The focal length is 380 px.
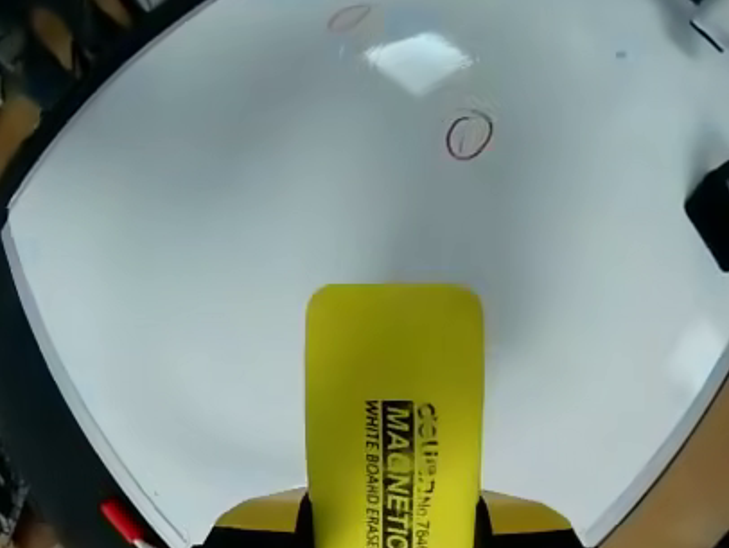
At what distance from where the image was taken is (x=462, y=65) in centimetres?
25.6

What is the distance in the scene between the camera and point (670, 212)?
0.728ft

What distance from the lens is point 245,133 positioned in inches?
10.05

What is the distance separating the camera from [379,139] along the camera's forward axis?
24.5 cm

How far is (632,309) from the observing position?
0.689 feet

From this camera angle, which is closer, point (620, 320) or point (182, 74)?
point (620, 320)

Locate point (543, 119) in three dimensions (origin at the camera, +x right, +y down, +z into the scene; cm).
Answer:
(12.8, -11.9, 24.2)

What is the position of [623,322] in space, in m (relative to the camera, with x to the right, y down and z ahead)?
(0.173, 0.027, 0.209)

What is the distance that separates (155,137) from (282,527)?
0.301 metres

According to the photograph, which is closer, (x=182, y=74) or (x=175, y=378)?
(x=175, y=378)

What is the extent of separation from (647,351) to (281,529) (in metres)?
0.252

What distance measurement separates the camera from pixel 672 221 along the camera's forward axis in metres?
0.220

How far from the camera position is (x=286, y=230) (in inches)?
9.30

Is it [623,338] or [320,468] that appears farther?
[623,338]

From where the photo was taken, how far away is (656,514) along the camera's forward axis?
0.590 feet

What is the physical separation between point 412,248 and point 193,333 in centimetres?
15.0

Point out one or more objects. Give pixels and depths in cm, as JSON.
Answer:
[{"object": "eraser", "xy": [394, 451], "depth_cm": 8.8}]

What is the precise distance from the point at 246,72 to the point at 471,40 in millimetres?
181
